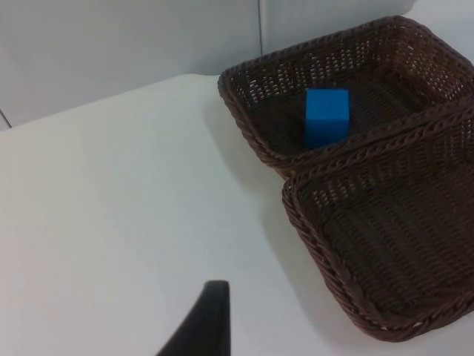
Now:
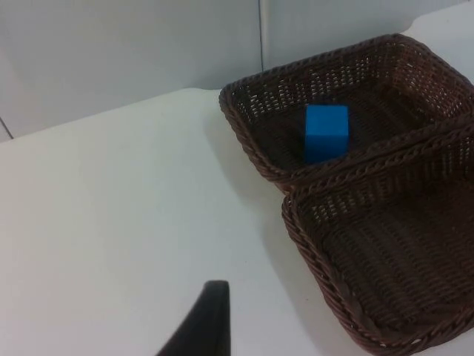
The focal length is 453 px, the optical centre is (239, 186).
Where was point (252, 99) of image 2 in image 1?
[251, 84]
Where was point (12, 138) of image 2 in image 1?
[10, 127]
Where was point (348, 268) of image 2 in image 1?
[349, 252]
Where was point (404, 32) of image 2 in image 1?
[404, 14]
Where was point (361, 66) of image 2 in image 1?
[362, 49]
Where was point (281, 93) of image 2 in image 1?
[280, 78]
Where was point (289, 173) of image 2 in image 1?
[289, 159]
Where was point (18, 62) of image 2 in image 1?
[15, 50]
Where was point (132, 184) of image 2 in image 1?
[132, 171]
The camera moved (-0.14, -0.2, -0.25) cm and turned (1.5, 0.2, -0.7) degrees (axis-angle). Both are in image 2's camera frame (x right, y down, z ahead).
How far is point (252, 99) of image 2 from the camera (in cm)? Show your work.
Match in image 1: (251, 84)
Lens distortion: small
Corrected for the turn = (251, 84) rotated by (-1.5, -0.2, 0.7) degrees = (251, 97)
Disparity in y = 97 - 99 = -2 px, too small to triangulate
Depth ≈ 60.8 cm
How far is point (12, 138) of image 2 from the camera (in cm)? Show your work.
Match in image 1: (10, 127)
Lens distortion: small
Corrected for the turn = (10, 127) rotated by (-1.5, -0.2, 0.7) degrees = (9, 136)
Disparity in x = 9 - 12 = -3 px, too small to triangulate
Depth ≈ 66.5 cm
